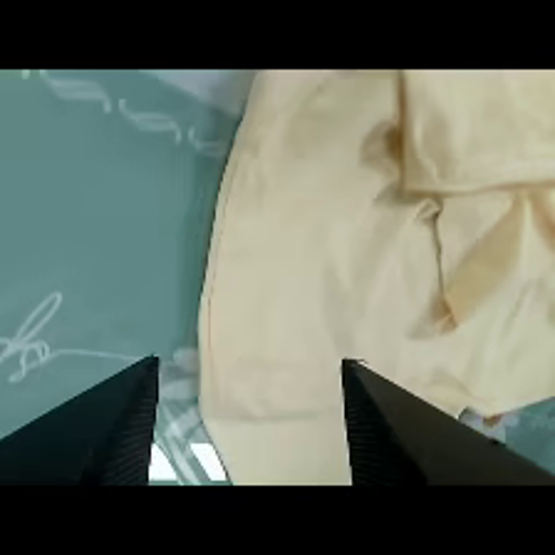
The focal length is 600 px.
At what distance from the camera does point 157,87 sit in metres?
0.266

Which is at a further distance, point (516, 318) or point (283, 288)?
point (516, 318)

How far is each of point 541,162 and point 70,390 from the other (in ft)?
1.317

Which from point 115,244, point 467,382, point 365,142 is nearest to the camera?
point 115,244

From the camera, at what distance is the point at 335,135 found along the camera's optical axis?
34.1 cm

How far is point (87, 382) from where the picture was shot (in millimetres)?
286

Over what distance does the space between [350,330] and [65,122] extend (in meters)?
0.226

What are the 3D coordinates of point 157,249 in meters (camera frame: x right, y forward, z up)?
(-0.049, 0.289, 0.018)

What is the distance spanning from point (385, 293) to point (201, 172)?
0.171 meters

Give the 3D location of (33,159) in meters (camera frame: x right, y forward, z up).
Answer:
(-0.092, 0.243, 0.052)

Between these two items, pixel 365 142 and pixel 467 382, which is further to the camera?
pixel 467 382

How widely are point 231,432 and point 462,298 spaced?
216mm

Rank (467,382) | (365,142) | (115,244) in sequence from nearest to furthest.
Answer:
(115,244), (365,142), (467,382)

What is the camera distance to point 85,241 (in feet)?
0.872

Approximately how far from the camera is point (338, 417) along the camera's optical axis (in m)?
0.412

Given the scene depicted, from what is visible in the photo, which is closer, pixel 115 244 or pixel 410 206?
pixel 115 244

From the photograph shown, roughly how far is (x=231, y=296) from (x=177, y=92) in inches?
4.31

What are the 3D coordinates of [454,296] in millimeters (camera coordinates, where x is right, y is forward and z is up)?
(149, 454, -7)

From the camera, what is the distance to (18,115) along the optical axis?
0.235 meters

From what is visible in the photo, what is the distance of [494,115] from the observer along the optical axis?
426mm

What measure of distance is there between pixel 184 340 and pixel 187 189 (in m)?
0.079

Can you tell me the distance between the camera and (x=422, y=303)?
0.434 metres

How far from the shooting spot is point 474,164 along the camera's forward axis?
0.427m
